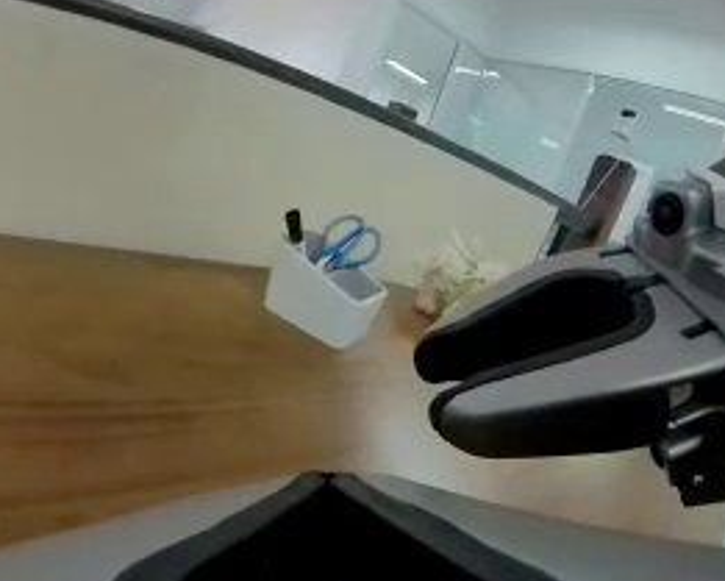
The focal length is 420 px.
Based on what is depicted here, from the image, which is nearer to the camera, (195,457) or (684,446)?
(684,446)

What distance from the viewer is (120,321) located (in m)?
0.34

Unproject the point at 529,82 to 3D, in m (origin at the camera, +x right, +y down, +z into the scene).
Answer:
(1.654, -2.011, 3.715)

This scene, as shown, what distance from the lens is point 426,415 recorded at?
398mm

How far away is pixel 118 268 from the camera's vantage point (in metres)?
0.42

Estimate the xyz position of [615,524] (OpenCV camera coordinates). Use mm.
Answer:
(228, 209, 325)

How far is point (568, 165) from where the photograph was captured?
3.47 m

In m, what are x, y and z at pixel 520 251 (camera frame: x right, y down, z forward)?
(0.411, -0.098, 1.059)

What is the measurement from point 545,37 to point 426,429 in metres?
4.23

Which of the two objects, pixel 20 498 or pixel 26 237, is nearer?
pixel 20 498

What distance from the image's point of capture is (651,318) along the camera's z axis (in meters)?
0.14

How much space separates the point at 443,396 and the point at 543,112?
13.846 ft

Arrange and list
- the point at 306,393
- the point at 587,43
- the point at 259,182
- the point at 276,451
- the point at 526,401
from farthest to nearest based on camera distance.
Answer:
the point at 587,43 → the point at 259,182 → the point at 306,393 → the point at 276,451 → the point at 526,401

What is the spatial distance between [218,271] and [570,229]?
1.35 metres

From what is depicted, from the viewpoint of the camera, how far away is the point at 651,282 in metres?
0.16

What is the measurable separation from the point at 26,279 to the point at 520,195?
0.97 m

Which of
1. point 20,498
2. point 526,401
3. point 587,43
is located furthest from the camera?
point 587,43

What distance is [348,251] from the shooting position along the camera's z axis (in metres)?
0.52

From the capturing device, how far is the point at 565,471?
15.17 inches

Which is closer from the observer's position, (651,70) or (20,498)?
(20,498)

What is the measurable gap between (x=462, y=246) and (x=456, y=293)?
81mm

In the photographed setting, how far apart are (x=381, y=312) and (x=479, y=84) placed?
4279mm

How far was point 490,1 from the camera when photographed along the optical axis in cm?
355.1
